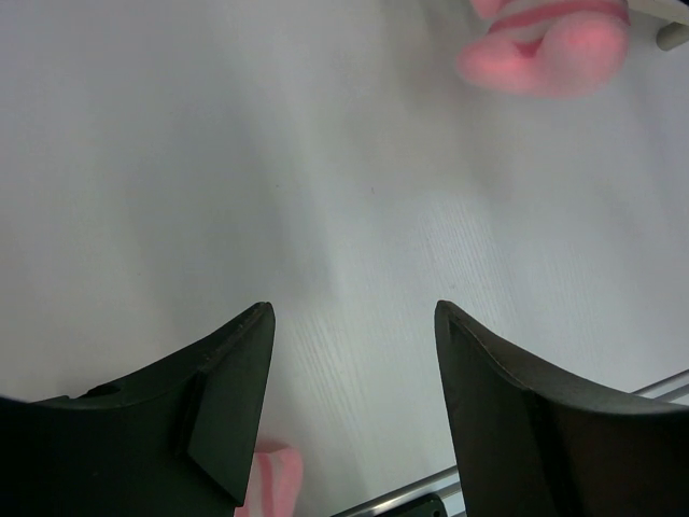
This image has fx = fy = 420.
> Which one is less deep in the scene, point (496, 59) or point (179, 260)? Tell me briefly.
Point (496, 59), by the look of it.
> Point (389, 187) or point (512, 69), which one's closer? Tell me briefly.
Point (512, 69), I think.
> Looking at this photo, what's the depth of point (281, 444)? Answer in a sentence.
It's roughly 14.7 inches from the lens.
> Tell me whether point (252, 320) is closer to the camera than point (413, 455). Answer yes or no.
yes
